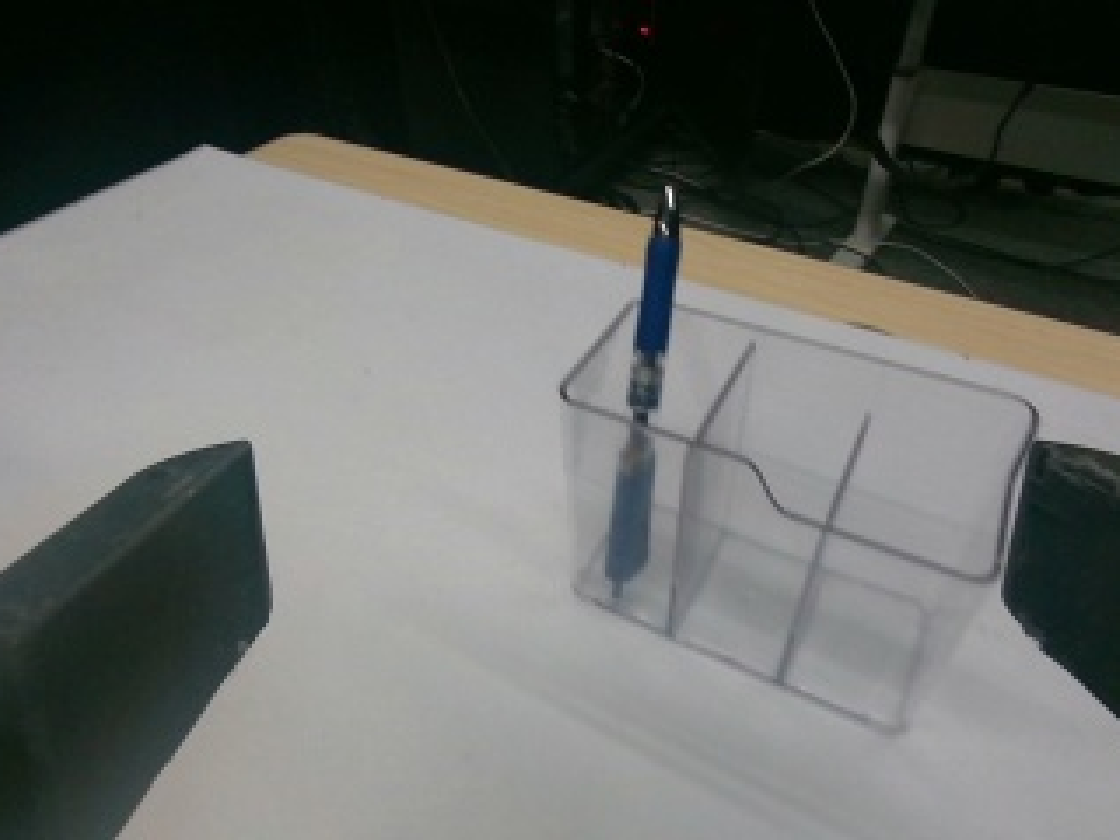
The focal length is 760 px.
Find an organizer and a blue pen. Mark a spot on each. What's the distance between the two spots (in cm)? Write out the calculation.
Organizer: at (834, 488), depth ≈ 27.0 cm
Blue pen: at (628, 551), depth ≈ 25.7 cm
Offset across the image ≈ 7.7 cm
Depth offset = 27.0 − 25.7 = 1.3 cm
Total distance = √(offset across the image² + depth offset²) = √(7.7² + 1.3²) = 7.8 cm
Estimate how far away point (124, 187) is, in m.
0.585
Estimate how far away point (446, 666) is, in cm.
27.4
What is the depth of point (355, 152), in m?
0.673
